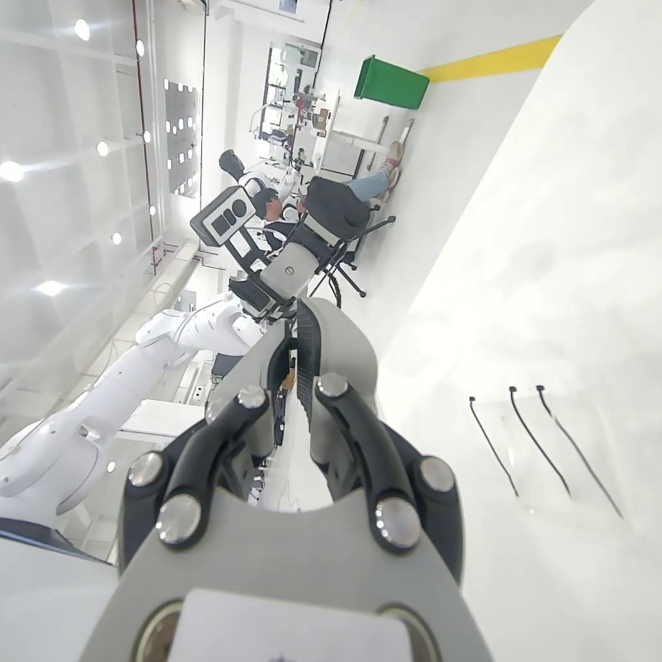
### Going by the photo, to move the green bin seen at [387, 83] to where the small white label is, would you go right or left?
left

### Compared to the green bin seen at [387, 83], which way vertically is the small white label in the image, down or up?
down

### If a person carried the green bin seen at [387, 83] to the small white label, would they be moving it farther from the camera or closer to the camera?
closer

